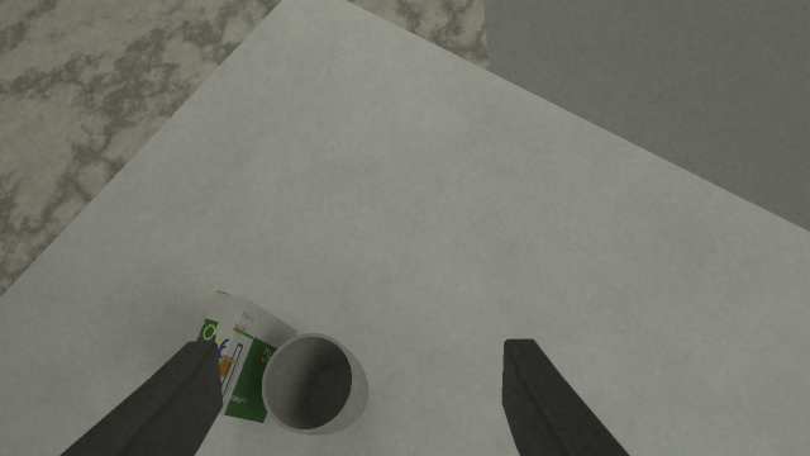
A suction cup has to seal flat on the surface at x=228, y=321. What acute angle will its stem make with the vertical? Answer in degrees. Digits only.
1
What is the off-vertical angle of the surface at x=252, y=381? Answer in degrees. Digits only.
0
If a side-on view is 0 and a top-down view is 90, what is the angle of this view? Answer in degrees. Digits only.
65
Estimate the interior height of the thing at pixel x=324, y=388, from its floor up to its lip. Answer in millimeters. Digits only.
53
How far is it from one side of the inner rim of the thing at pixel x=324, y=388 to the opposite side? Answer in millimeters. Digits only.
47
